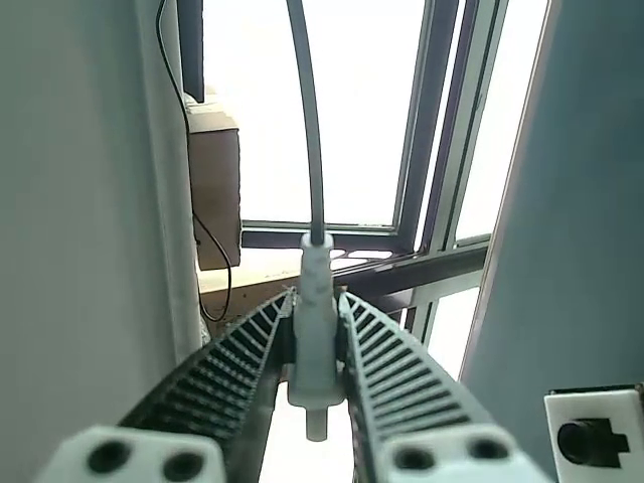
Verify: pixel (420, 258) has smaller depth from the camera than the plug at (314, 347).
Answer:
No.
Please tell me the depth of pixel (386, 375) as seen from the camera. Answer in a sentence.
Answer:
The range from the camera to pixel (386, 375) is 94 mm.
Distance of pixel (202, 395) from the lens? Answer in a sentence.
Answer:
Seen from the camera, pixel (202, 395) lies at a depth of 89 mm.
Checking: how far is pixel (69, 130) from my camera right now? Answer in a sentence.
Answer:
From the lens, pixel (69, 130) is about 396 mm away.
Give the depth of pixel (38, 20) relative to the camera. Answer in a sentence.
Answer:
Looking through the camera, pixel (38, 20) is about 352 mm away.
